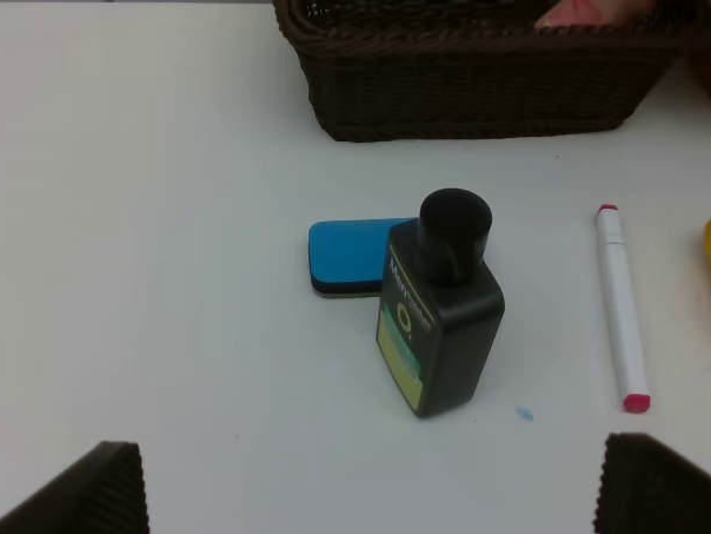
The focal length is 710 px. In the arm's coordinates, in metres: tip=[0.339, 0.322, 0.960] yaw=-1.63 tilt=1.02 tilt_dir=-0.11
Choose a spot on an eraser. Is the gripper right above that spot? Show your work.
Eraser: pixel (351, 255)
Where the gripper would land: below the picture
Gap right in the picture: about 0.020 m
Gap up in the picture: about 0.226 m
Picture right, in the arm's axes = (cos(yaw), sin(yaw)) = (cos(-1.63), sin(-1.63)) = (-0.059, -0.998)
Picture up, in the arm's axes = (-sin(yaw), cos(yaw)) = (0.998, -0.059)
Move = gap right * picture right + gap up * picture up = 0.020 * (-0.059, -0.998) + 0.226 * (0.998, -0.059) = (0.224, -0.033) m
New position = tip + move = (0.339, 0.322) + (0.224, -0.033) = (0.563, 0.289) m
Distance to move = sqrt(0.224^2 + (-0.033)^2) = 0.226 m
Lined up (within 0.02 m)? 0.226 >= 0.02, so no
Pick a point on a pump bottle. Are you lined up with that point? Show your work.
Pump bottle: pixel (439, 311)
Where the gripper would land: below the picture
Gap right in the picture: about 0.051 m
Gap up in the picture: about 0.129 m
Picture right, in the arm's axes = (cos(yaw), sin(yaw)) = (cos(-1.63), sin(-1.63)) = (-0.059, -0.998)
Picture up, in the arm's axes = (-sin(yaw), cos(yaw)) = (0.998, -0.059)
Move = gap right * picture right + gap up * picture up = 0.051 * (-0.059, -0.998) + 0.129 * (0.998, -0.059) = (0.126, -0.059) m
New position = tip + move = (0.339, 0.322) + (0.126, -0.059) = (0.465, 0.263) m
Distance to move = sqrt(0.126^2 + (-0.059)^2) = 0.139 m
Lined up (within 0.02 m)? 0.139 >= 0.02, so no
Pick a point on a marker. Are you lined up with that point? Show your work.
Marker: pixel (622, 309)
Where the gripper would land: below the picture
Gap right in the picture: about 0.184 m
Gap up in the picture: about 0.191 m
Picture right, in the arm's axes = (cos(yaw), sin(yaw)) = (cos(-1.63), sin(-1.63)) = (-0.059, -0.998)
Picture up, in the arm's axes = (-sin(yaw), cos(yaw)) = (0.998, -0.059)
Move = gap right * picture right + gap up * picture up = 0.184 * (-0.059, -0.998) + 0.191 * (0.998, -0.059) = (0.180, -0.195) m
New position = tip + move = (0.339, 0.322) + (0.180, -0.195) = (0.519, 0.127) m
Distance to move = sqrt(0.180^2 + (-0.195)^2) = 0.265 m
Lined up (within 0.02 m)? 0.265 >= 0.02, so no
